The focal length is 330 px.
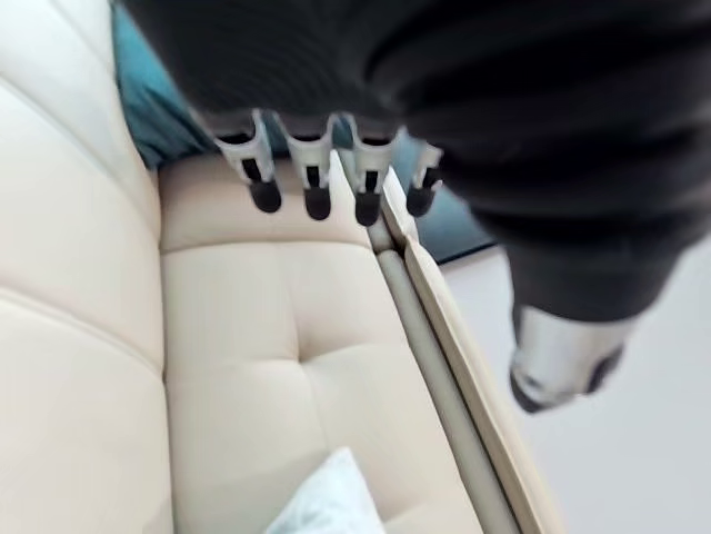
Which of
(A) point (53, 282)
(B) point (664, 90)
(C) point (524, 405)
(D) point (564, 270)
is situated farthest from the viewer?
(A) point (53, 282)

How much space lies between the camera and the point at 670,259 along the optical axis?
0.07 metres

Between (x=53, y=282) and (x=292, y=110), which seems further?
(x=53, y=282)

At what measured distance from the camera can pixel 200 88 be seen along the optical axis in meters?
0.07

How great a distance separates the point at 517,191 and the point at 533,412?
10.1 centimetres

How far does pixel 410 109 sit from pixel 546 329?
2.80 inches

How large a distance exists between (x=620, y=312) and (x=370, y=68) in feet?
0.26

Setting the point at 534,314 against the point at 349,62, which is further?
the point at 534,314

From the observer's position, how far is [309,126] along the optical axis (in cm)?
12.1

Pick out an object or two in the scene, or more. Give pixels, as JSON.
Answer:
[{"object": "cream sofa seat", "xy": [289, 378]}, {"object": "teal cushion", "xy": [156, 112]}, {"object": "pale bluish-white cushion", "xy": [328, 501]}]

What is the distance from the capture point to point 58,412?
163mm

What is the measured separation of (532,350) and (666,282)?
4.0 cm

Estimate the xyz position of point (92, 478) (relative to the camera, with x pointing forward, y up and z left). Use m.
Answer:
(0.165, -0.100, 0.136)

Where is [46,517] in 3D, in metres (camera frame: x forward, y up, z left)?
(0.143, -0.106, 0.141)

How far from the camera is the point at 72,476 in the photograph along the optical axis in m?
0.16

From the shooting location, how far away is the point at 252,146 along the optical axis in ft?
0.46

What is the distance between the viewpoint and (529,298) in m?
0.09

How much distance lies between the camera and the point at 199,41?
0.07 m
